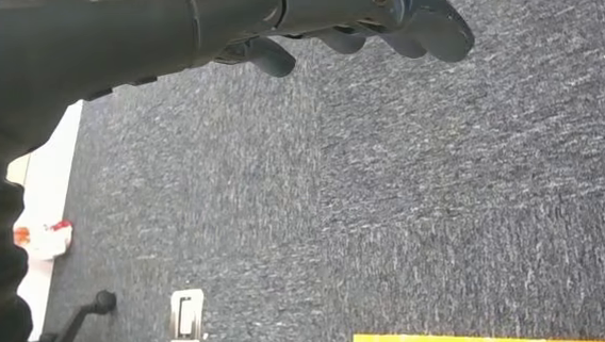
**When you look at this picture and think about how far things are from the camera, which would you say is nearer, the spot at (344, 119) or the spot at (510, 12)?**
the spot at (510, 12)

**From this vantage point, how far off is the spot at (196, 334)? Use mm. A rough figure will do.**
around 1147 mm

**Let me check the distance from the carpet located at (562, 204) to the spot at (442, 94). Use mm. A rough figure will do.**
around 271 mm

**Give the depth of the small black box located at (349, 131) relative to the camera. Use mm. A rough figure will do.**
I can't spot any small black box.

